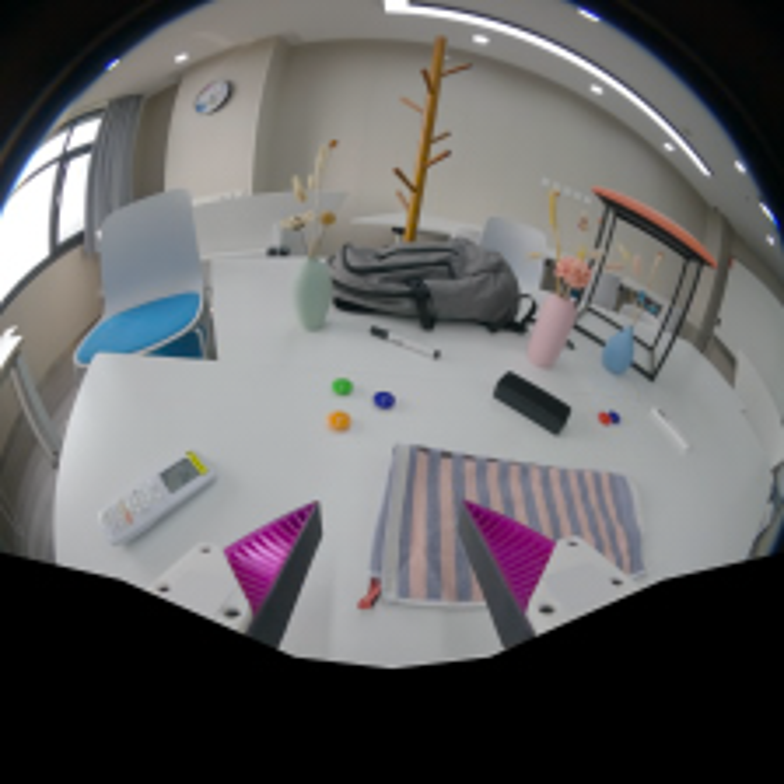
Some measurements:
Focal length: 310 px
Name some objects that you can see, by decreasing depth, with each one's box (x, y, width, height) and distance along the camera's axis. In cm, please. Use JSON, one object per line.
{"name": "gray backpack", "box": [329, 238, 207, 94], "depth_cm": 62.5}
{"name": "blue vase", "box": [602, 326, 32, 48], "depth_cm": 59.9}
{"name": "green vase", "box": [294, 259, 38, 73], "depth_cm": 51.7}
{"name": "pink vase", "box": [528, 294, 50, 74], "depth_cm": 51.5}
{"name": "black cylindrical case", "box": [494, 371, 76, 63], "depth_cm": 43.6}
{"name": "blue ball", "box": [374, 392, 22, 18], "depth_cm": 42.8}
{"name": "orange ball", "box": [329, 410, 21, 20], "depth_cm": 38.5}
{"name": "striped cloth", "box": [371, 444, 273, 162], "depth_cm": 26.3}

